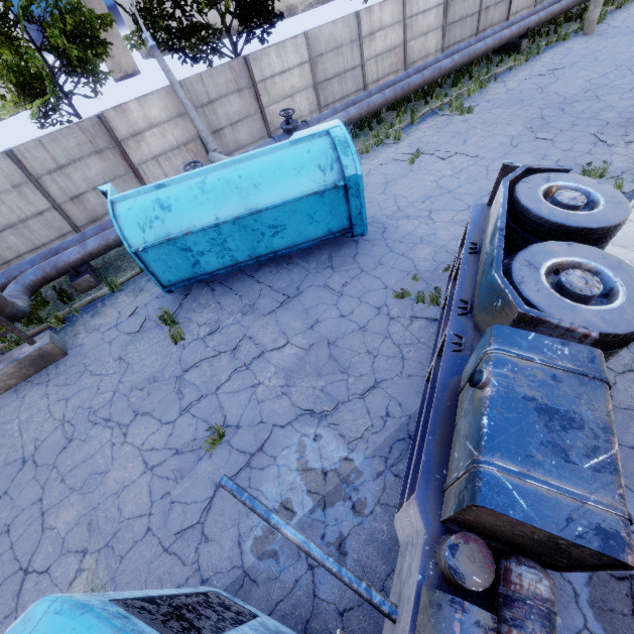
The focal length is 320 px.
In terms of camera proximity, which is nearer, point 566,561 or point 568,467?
point 568,467

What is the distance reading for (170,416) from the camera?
647cm

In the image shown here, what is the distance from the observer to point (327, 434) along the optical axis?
18.1 feet

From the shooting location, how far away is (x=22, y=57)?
14357 millimetres

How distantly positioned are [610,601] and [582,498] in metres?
3.25

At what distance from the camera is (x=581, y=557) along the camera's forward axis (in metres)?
1.92

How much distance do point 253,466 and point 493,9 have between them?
26.2m

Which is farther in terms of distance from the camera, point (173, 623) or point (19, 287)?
point (19, 287)

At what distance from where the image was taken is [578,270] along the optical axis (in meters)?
3.23

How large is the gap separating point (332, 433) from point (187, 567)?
2.79 meters

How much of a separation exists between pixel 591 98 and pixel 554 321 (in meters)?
14.4

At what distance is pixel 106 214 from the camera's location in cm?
1223

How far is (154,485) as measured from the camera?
18.3 ft

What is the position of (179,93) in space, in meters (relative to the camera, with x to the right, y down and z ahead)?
(-4.83, -7.89, 11.36)

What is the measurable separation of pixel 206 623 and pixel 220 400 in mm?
3352

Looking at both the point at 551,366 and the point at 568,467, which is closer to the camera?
the point at 568,467

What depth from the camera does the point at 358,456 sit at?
5159 millimetres

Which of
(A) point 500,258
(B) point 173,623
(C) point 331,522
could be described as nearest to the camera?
(A) point 500,258

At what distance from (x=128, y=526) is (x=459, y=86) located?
2007cm

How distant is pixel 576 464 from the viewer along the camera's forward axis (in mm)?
1920

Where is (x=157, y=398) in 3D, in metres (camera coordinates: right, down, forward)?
(-3.36, 1.72, 6.81)

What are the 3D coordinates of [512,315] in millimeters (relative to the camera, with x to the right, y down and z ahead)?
(1827, -9, 3008)

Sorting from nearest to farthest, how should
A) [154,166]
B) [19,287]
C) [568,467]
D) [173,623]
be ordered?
[568,467], [173,623], [19,287], [154,166]
